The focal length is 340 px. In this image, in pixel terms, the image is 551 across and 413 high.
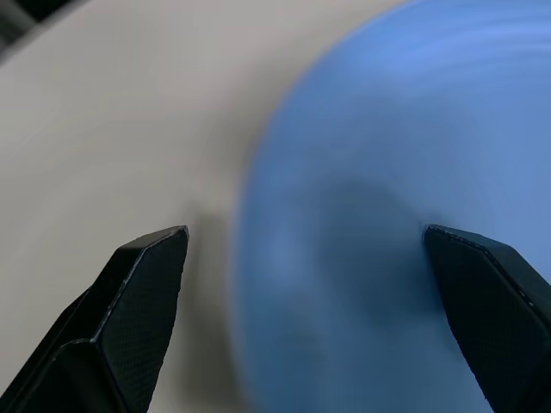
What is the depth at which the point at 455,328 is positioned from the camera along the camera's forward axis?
81 mm

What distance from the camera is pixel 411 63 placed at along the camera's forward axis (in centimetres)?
11.6

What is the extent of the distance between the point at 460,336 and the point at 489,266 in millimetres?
21

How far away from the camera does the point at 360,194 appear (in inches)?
4.12

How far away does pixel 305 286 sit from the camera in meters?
0.10

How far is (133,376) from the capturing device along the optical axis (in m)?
0.07

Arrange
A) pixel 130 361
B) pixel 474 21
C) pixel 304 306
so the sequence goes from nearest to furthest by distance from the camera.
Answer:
pixel 130 361 → pixel 304 306 → pixel 474 21

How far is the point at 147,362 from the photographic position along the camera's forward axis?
70mm

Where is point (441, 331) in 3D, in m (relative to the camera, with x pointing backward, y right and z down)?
(-0.088, 0.043, 0.032)

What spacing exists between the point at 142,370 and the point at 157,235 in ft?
0.10

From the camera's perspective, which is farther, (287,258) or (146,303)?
(287,258)

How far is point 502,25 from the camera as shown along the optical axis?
0.386ft

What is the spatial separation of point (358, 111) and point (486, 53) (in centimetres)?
5.0

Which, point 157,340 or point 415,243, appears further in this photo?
point 415,243

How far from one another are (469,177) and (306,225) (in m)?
0.05

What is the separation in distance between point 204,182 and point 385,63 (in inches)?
2.91

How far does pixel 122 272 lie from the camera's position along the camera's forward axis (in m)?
0.07

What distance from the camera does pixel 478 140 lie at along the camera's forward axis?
0.11 meters

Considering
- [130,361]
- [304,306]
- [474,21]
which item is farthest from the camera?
[474,21]

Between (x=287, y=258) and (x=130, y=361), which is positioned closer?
(x=130, y=361)

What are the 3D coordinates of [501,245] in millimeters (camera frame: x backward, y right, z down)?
(-75, 50, 8)

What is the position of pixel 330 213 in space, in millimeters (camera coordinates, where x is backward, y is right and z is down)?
(-103, 16, 1)

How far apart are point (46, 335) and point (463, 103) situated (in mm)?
129
